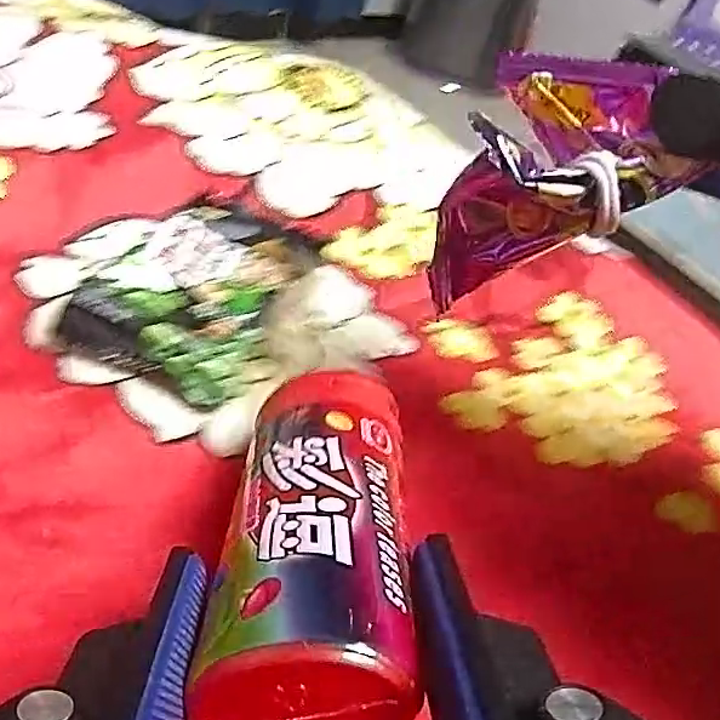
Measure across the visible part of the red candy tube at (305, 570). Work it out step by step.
Actual size ≈ 3.0 cm
Opposite edges: (212, 578), (407, 563)
Size in pixels = √((407 - 212)² + (578 - 563)²) = 196 px
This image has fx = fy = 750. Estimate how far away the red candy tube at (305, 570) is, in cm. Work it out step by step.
Depth = focal length × actual size / size in pixels = 750 × 3.0 / 196 = 11.5 cm
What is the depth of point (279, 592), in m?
0.103
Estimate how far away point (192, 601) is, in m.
0.108
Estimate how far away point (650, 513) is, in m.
0.199
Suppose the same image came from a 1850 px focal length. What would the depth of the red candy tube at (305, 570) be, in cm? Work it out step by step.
Depth = focal length × actual size / size in pixels = 1850 × 3.0 / 196 = 28.3 cm
